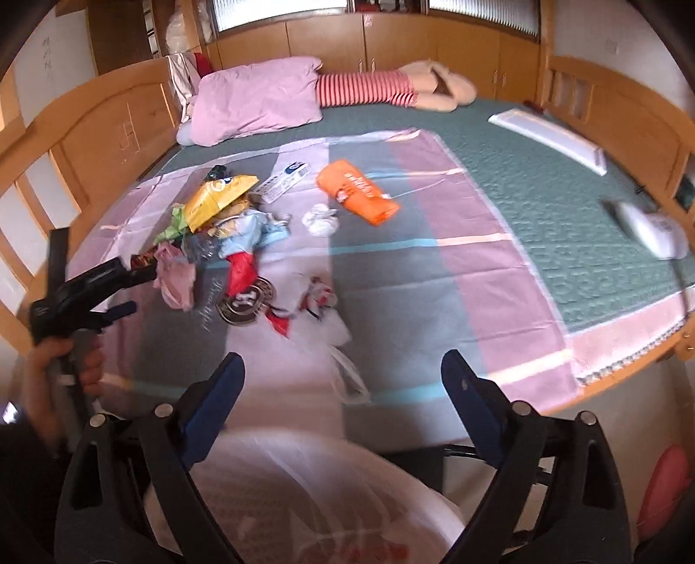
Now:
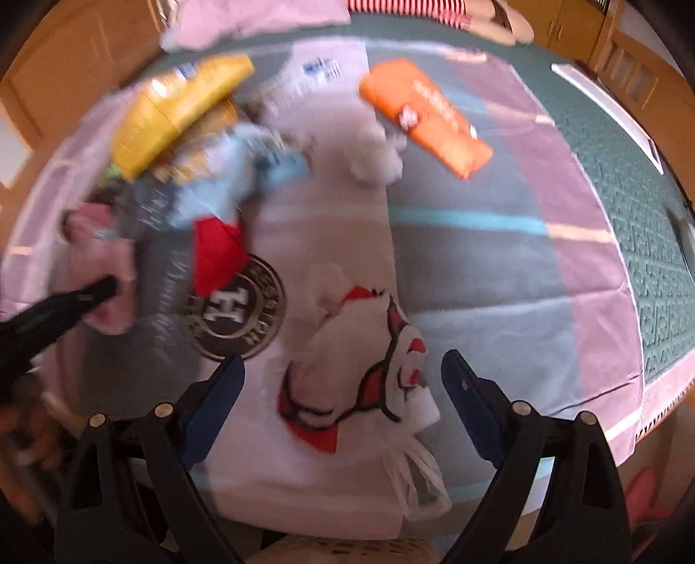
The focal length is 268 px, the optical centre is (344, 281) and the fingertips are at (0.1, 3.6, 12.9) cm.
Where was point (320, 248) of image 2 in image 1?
[293, 270]
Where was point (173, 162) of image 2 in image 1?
[217, 226]
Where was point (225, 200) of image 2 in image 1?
[247, 244]
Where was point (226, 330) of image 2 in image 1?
[243, 310]
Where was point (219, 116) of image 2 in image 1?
[238, 203]
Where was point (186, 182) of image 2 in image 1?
[225, 236]
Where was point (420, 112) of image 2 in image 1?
[348, 192]
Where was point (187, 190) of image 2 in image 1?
[227, 240]
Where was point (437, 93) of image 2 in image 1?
[361, 177]
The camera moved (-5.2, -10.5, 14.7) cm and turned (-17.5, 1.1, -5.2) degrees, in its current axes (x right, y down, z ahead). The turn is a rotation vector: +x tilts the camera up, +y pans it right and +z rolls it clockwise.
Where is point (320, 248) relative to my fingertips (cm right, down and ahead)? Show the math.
Match in image 1: (293, 270)
Lens distortion: small
Without the rotation = (293, 270) rotated by (17.5, -1.1, 5.2) degrees = (289, 179)
Shift in y = 179 − 248 = -69 px
Pixels from centre = 179 − 281 = -102 px
Depth = (focal length × move down − pixels from centre × move ahead) / shift = (268 × (-10.5) − (-102) × 14.7) / (-69) = (-2814 − (-1499.4)) / (-69) = -1314.6 / (-69) = 19.1 cm
Right of the camera = (x − centre x) × depth / focal length = (320 − 344) × 19.1 / 268 = -1.7 cm
Down from the camera = (y − centre y) × depth / focal length = (248 − 281) × 19.1 / 268 = -2.4 cm
Offset = (right, down, depth) − fingertips = (-1.7, -2.4, 19.1) − (0.1, 3.6, 12.9) = (-1.8, -6.0, 6.2) cm
Would the fingertips close on that exact spot? no
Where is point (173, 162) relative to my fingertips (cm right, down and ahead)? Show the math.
Match in image 1: (217, 226)
Lens distortion: too large to triangulate
Estimated depth ≈ 15.7 cm
Right of the camera ≈ -12.9 cm
Down from the camera ≈ -9.1 cm
Offset = (right, down, depth) − fingertips = (-12.9, -9.1, 15.7) − (0.1, 3.6, 12.9) = (-13.0, -12.7, 2.8) cm
Would the fingertips close on that exact spot? no
